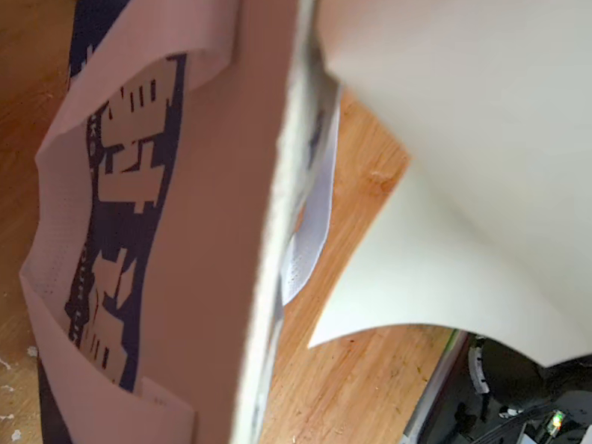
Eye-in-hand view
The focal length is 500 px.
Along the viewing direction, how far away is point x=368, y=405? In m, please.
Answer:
0.402
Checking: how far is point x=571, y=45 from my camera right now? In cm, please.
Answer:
5.4
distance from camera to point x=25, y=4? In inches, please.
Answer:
15.7
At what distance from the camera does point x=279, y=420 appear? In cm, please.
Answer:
36.7
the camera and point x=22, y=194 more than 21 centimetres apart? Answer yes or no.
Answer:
Yes.
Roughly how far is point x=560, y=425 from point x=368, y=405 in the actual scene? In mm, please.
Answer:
183
